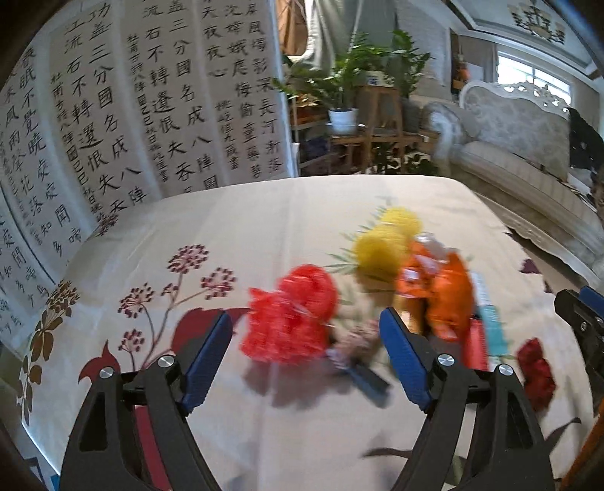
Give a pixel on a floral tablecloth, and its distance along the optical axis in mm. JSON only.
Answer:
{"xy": [264, 234], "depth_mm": 282}

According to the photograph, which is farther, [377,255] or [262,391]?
[377,255]

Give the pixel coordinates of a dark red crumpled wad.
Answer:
(536, 370)

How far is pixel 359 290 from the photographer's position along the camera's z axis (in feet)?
0.68

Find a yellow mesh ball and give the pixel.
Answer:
(381, 246)

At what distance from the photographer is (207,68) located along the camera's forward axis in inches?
23.38

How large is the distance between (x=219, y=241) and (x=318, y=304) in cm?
18.4

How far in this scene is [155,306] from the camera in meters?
0.21

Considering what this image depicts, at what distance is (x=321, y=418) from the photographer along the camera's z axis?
0.420ft

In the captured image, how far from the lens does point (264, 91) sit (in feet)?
2.60

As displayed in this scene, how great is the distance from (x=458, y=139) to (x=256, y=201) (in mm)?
1509

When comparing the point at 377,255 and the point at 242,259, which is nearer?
the point at 377,255

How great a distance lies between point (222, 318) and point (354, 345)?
0.09 m

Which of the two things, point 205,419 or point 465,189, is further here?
point 465,189

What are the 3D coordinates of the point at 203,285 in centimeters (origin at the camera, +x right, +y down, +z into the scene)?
(-10.7, 3.3, 22.7)

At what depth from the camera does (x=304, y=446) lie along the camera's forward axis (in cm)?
11.3

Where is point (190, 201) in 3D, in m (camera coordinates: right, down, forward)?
(-0.207, -0.095, 0.376)

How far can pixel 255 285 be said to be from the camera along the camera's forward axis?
8.76 inches

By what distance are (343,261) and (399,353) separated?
6.09 inches

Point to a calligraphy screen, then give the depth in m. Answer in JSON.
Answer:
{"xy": [132, 106], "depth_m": 0.505}

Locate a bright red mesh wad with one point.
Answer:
[291,317]

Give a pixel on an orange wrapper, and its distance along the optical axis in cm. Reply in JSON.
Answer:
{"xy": [442, 295], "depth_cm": 14.2}

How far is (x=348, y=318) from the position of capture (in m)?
0.19
